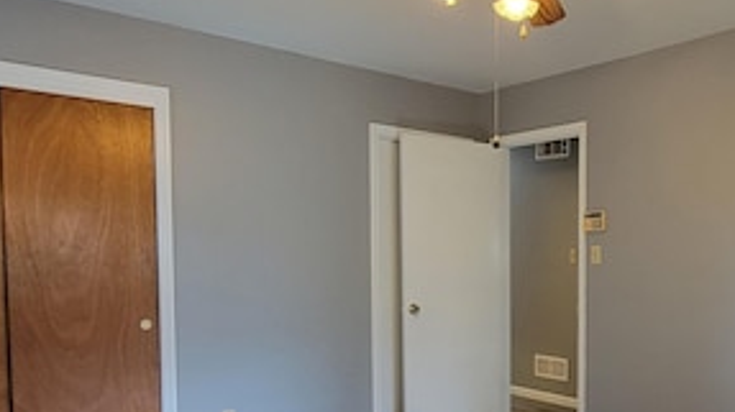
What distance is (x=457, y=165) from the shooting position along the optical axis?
14.7 ft

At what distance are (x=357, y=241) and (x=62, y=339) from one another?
5.28 ft

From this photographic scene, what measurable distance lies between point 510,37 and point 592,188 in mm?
1026

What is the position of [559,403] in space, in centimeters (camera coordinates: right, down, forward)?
(159, 164, 522)

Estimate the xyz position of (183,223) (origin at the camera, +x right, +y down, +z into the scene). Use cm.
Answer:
(-89, 12, 378)

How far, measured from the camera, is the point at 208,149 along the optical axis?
12.7 ft

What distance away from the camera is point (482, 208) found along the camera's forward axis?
4.57 m

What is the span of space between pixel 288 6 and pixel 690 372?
2.72 meters

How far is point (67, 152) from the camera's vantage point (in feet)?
11.7

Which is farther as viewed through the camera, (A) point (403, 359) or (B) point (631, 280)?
(A) point (403, 359)

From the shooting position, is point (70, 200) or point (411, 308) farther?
point (411, 308)

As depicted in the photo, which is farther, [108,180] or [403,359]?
[403,359]

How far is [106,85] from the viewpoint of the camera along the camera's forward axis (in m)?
3.65

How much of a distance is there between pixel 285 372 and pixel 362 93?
175 cm

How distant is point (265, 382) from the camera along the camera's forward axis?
3936 mm

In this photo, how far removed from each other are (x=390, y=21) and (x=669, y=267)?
1942 mm

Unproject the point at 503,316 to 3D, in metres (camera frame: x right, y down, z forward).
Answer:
(0.97, 0.78, 4.59)

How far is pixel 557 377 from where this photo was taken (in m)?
5.33

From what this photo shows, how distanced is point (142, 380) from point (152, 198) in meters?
0.91

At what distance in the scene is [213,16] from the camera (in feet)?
12.0

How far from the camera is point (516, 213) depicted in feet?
19.1
